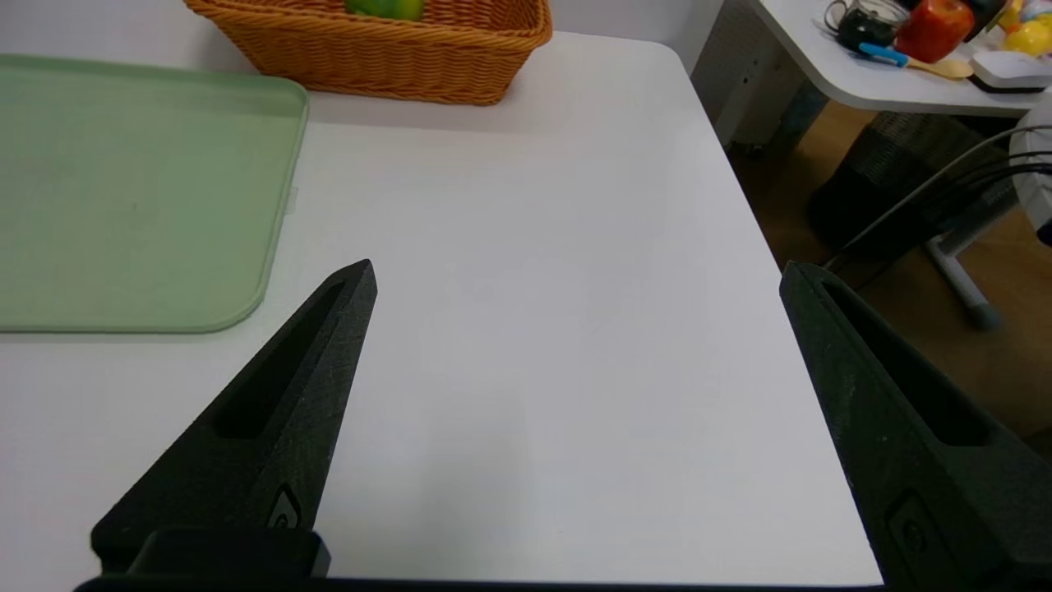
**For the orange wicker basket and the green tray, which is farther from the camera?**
orange wicker basket

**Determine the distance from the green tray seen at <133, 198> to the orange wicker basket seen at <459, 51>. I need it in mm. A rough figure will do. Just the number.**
270

